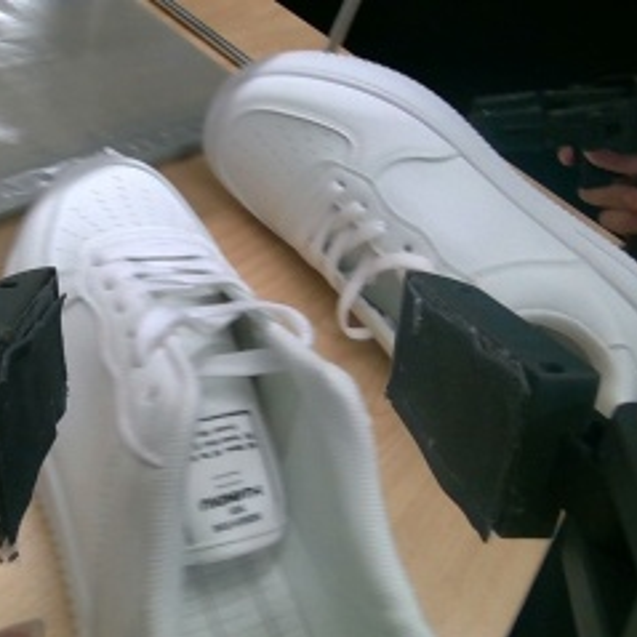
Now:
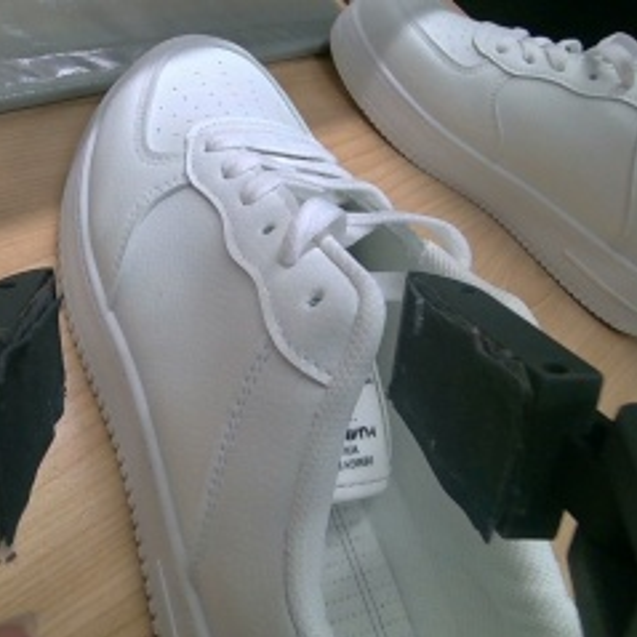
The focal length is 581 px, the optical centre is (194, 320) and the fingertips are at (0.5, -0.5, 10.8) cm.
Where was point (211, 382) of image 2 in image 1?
[94, 469]
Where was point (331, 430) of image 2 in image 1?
[166, 503]
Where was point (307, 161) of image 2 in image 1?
[185, 260]
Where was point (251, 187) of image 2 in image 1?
[124, 297]
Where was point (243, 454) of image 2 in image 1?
[112, 529]
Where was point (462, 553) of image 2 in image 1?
[350, 592]
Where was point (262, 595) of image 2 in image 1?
out of view
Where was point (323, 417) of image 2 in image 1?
[159, 493]
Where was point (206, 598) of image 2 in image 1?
out of view
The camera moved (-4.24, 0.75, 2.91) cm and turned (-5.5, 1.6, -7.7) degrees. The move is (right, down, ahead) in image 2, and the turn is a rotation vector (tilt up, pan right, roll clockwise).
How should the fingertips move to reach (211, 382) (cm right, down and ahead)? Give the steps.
Match in image 1: (94, 469)
Lens distortion: small
Corrected for the turn = (94, 469) rotated by (5.5, -1.6, 7.7) degrees = (64, 396)
Disparity in x = 64 - 211 = -147 px
Pixels from centre = 64 - 194 = -130 px
Depth = (focal length * move right - pixels from centre * move ahead) / disparity = (581 * (-4.24) - (-130) * 2.91) / (-147) = (-2463.44 - (-378.3)) / (-147) = -2085.14 / (-147) = 14.2 cm
Right of the camera = (x - centre x) * depth / focal length = (211 - 194) * 14.2 / 581 = 0.4 cm
Down from the camera = (y - centre y) * depth / focal length = (382 - 320) * 14.2 / 581 = 1.5 cm
Offset = (right, down, depth) - fingertips = (0.4, 1.5, 14.2) - (0.5, -0.5, 10.8) = (-0.1, 2.0, 3.4) cm
If I closed now, would that point be between the fingertips? no
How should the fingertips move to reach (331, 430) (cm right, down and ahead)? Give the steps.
Match in image 1: (166, 503)
Lens distortion: small
Corrected for the turn = (166, 503) rotated by (5.5, -1.6, 7.7) degrees = (131, 438)
Disparity in x = 131 - 331 = -200 px
Pixels from centre = 131 - 194 = -63 px
Depth = (focal length * move right - pixels from centre * move ahead) / disparity = (581 * (-4.24) - (-63) * 2.91) / (-200) = (-2463.44 - (-183.33)) / (-200) = -2280.11 / (-200) = 11.4 cm
Right of the camera = (x - centre x) * depth / focal length = (331 - 194) * 11.4 / 581 = 2.7 cm
Down from the camera = (y - centre y) * depth / focal length = (430 - 320) * 11.4 / 581 = 2.2 cm
Offset = (right, down, depth) - fingertips = (2.7, 2.2, 11.4) - (0.5, -0.5, 10.8) = (2.2, 2.7, 0.6) cm
If I closed now, would that point be between the fingertips? no
